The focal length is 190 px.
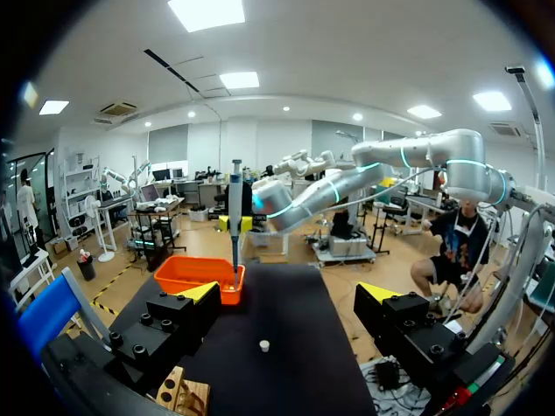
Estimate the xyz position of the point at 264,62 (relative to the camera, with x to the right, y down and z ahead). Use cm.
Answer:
(-20.7, -207.0, 203.3)

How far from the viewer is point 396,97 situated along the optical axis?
99.50 inches

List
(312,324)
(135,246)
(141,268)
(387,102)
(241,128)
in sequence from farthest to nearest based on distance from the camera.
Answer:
(241,128), (387,102), (135,246), (141,268), (312,324)

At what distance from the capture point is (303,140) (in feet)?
16.816

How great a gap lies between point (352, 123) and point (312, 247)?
433.3cm

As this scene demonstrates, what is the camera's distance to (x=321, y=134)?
5117 mm

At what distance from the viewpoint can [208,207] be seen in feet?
13.158

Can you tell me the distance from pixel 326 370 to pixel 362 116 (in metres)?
5.052

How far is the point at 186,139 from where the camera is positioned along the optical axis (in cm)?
500.6

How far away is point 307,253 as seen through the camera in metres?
2.484

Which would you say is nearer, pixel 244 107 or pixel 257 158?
pixel 244 107

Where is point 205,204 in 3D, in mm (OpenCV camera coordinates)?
(-1636, -80, 3997)

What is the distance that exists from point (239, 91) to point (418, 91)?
130.03 inches

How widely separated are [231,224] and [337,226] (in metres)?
2.106

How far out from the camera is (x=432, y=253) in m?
2.218

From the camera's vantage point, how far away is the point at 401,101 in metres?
2.654

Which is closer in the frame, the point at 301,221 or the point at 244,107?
the point at 301,221

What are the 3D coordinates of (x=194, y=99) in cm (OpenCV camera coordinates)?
(-176.2, -231.3, 315.6)

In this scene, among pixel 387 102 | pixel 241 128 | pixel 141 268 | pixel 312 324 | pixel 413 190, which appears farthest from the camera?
pixel 241 128

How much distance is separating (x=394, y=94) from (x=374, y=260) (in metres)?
2.957

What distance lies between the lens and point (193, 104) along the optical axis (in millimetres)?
3249

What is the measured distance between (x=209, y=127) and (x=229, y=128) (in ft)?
2.360
